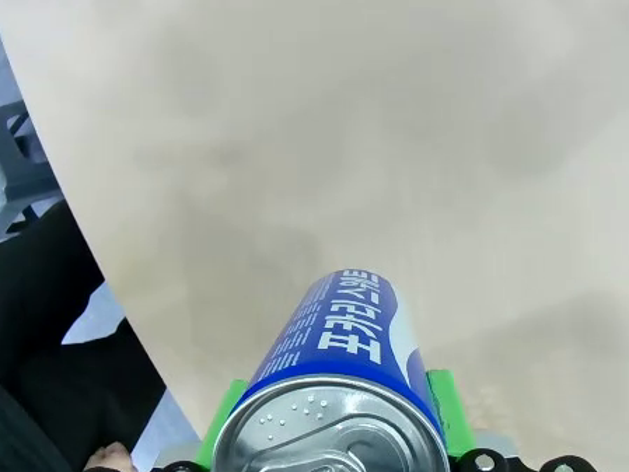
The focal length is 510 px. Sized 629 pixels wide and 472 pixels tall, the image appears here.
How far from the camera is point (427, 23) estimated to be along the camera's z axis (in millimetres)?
329

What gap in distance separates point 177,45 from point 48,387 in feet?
1.665

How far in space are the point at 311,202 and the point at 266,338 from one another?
122 mm

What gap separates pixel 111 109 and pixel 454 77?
277mm

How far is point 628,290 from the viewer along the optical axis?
13.26 inches

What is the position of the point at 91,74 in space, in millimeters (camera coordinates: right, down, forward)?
(-193, -141, 398)

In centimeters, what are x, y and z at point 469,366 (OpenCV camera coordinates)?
(12.3, 10.3, 38.1)

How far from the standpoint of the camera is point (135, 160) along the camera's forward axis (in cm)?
40.6

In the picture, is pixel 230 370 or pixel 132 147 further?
pixel 230 370

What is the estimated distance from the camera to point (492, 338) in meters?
0.372

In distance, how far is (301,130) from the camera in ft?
1.208

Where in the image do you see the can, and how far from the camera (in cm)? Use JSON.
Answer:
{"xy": [339, 395], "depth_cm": 9.9}

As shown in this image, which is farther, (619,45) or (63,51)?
(63,51)

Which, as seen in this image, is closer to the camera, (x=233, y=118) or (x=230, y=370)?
(x=233, y=118)

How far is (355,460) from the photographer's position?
98mm

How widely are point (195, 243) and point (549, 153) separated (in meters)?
0.283

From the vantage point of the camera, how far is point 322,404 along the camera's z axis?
0.326 feet

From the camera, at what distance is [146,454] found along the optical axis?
1.671 m
